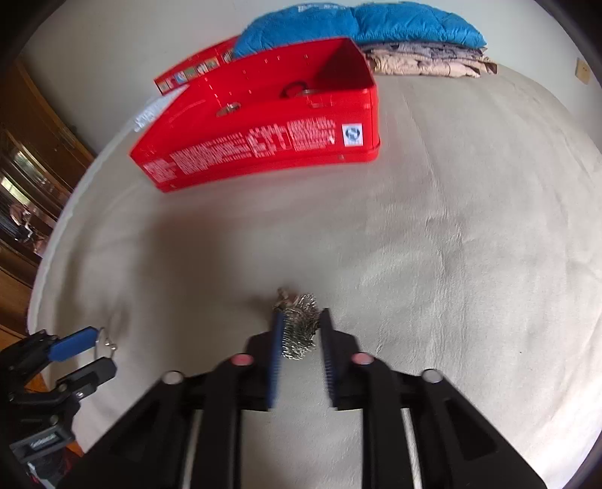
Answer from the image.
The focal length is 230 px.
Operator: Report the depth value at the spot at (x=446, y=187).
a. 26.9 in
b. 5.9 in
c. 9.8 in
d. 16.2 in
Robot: b
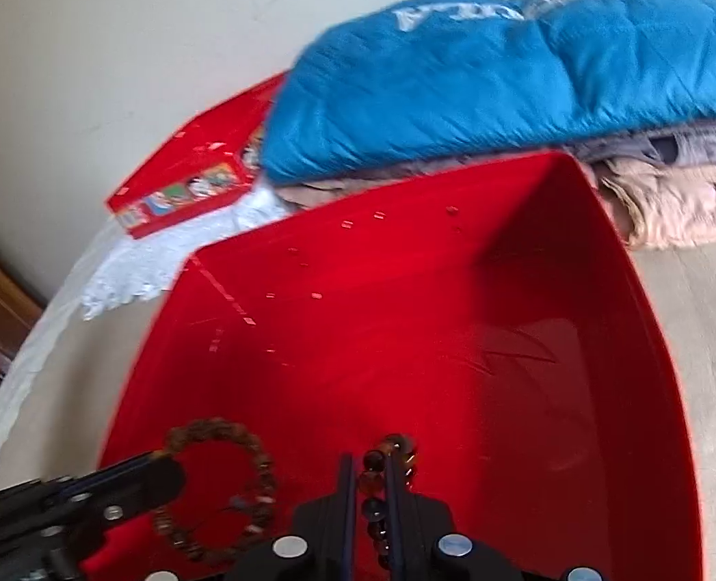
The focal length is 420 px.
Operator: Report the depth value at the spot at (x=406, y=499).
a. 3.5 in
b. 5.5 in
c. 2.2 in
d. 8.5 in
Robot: a
